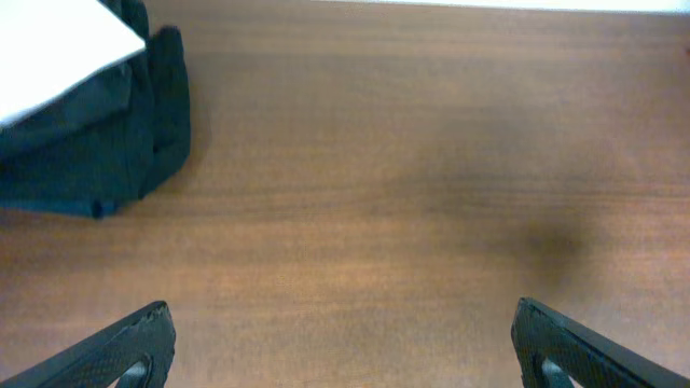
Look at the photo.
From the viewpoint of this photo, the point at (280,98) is 47cm away.
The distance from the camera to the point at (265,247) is 36cm.
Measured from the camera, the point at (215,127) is 44cm away.
